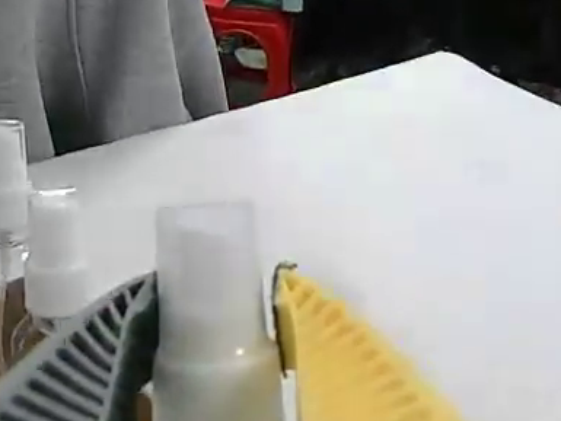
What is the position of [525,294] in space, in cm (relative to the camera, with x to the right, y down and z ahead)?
(14.5, 5.0, 41.0)

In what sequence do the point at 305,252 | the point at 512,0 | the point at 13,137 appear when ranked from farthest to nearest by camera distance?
1. the point at 512,0
2. the point at 305,252
3. the point at 13,137

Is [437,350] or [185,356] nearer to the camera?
[185,356]

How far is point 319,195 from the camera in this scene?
48.4 cm

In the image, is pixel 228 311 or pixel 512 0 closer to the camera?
pixel 228 311

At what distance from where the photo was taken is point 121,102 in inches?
22.08

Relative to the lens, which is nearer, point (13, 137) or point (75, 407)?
point (75, 407)

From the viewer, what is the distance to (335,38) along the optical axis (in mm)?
1604

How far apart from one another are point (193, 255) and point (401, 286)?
1.016 feet

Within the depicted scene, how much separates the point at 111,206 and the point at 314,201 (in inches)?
5.75

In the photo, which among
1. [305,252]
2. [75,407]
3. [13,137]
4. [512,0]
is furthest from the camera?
[512,0]

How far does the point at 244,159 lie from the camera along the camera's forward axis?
520 millimetres

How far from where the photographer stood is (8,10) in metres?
0.465

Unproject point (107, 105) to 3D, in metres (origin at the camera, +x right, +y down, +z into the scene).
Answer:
(-0.151, -0.091, 0.558)

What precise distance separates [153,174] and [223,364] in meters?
0.396

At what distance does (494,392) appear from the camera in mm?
351

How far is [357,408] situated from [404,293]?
1.051 feet

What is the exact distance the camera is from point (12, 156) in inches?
10.76

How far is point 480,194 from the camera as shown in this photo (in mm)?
492

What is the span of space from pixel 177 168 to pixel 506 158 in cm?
26.0

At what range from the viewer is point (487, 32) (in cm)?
144.9

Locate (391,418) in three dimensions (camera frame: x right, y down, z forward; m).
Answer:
(0.014, 0.027, 0.091)
